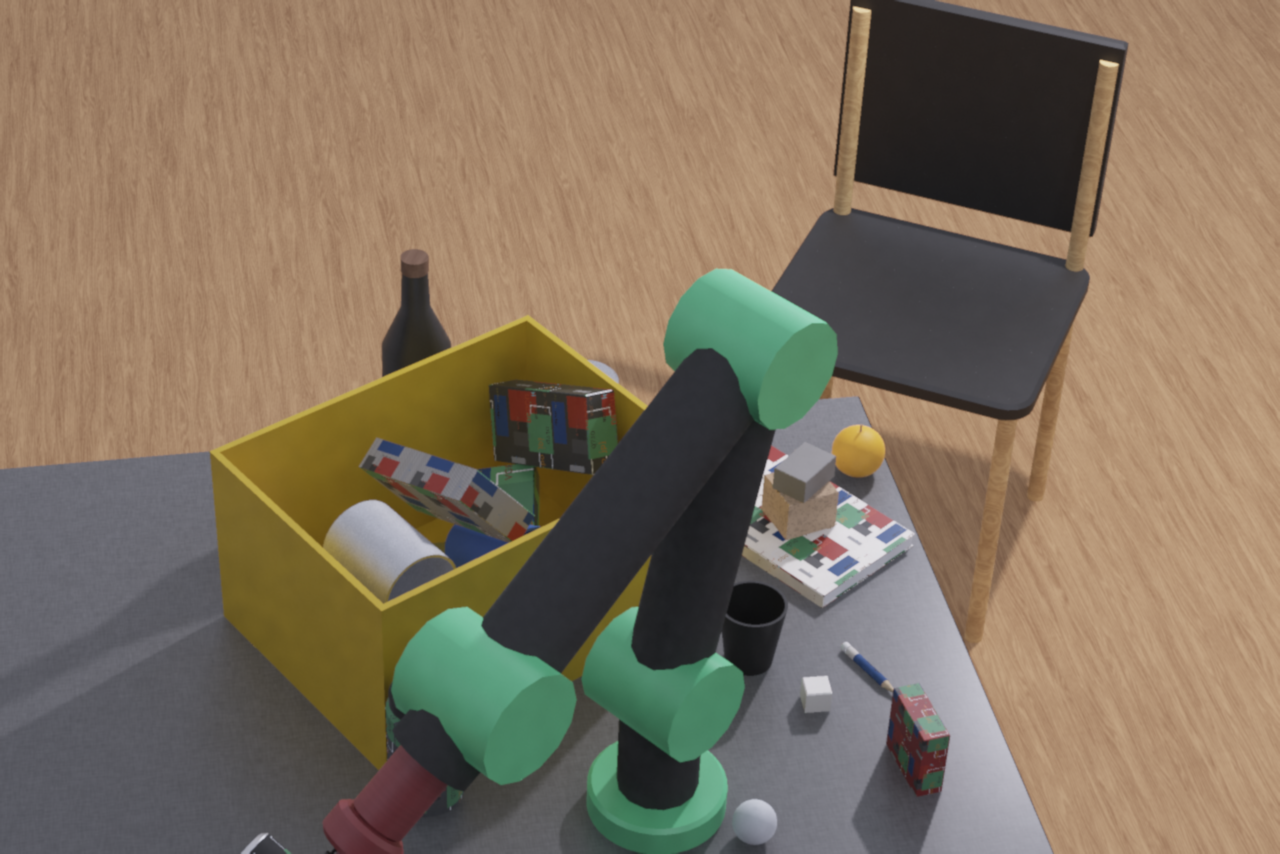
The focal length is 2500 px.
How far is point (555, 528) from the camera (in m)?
2.093
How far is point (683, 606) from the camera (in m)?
2.253
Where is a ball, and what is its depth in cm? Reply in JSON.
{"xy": [754, 822], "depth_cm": 237.2}
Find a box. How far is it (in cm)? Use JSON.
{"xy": [804, 472], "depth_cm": 270.4}
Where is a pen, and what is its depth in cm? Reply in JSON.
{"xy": [866, 666], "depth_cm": 259.1}
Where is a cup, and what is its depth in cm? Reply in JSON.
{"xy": [753, 626], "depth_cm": 253.1}
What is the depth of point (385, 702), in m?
2.388
